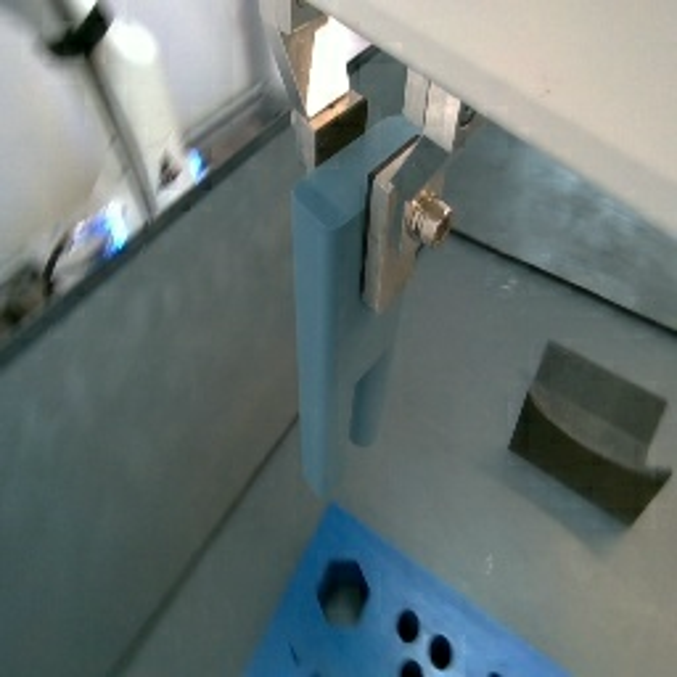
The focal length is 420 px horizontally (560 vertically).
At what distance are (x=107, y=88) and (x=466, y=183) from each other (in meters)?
0.49

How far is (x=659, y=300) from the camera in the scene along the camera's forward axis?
0.51 m

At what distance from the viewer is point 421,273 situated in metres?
0.60

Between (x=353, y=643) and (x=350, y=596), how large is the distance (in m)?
0.06

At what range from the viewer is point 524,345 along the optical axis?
0.52 m

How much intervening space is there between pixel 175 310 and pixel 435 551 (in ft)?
1.02

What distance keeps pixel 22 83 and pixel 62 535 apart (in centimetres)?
61.1

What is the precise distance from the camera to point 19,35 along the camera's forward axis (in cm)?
64.9

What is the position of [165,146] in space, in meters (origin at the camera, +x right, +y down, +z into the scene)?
(-0.234, -0.207, 0.581)

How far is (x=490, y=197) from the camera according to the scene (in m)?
0.61

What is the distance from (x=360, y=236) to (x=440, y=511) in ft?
1.14

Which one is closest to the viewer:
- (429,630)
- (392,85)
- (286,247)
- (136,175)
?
(429,630)

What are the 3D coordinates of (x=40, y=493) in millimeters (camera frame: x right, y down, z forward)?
(-243, 95, 343)

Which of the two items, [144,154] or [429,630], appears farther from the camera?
[144,154]

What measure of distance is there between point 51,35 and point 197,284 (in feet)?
0.82

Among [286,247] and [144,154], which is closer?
[286,247]

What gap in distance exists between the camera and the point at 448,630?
316 mm

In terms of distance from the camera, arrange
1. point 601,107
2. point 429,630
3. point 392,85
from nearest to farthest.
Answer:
point 601,107
point 429,630
point 392,85

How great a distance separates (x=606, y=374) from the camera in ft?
1.46

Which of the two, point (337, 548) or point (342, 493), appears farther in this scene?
point (342, 493)

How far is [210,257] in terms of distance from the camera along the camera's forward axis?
17.47 inches

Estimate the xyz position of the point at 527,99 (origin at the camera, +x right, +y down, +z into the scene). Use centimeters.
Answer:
(3.3, -3.0, 6.8)

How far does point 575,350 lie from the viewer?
0.51 metres
